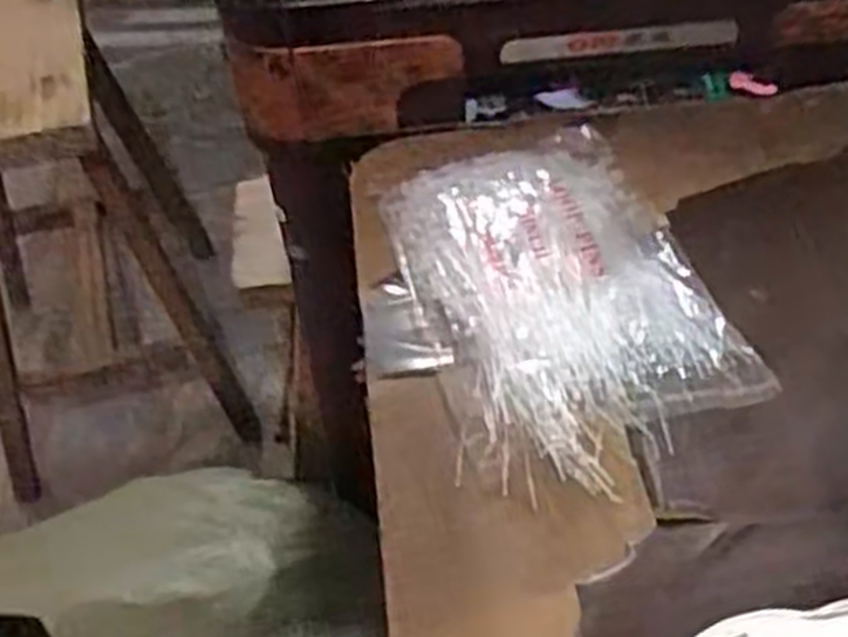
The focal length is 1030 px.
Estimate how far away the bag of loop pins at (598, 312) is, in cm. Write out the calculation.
Endpoints: (397, 187), (615, 497)
Actual size ≈ 19.3 cm
Apparent size = √((615 - 397)² + (497 - 187)²) = 379 px
Depth = focal length · actual size / apparent size = 1030 · 19.3 / 379 = 52.5 cm
